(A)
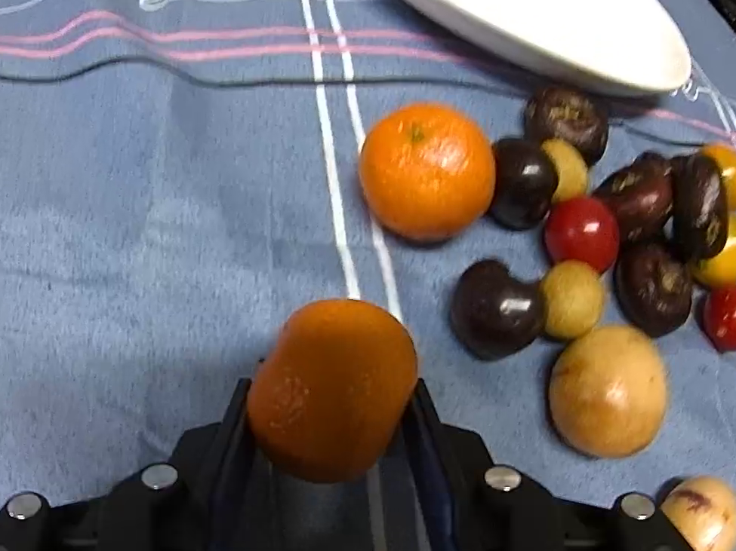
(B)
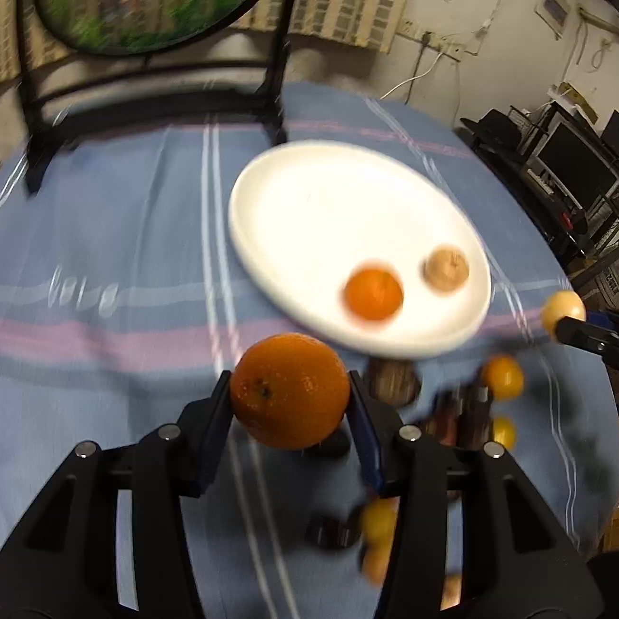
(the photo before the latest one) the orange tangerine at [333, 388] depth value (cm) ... 9.3
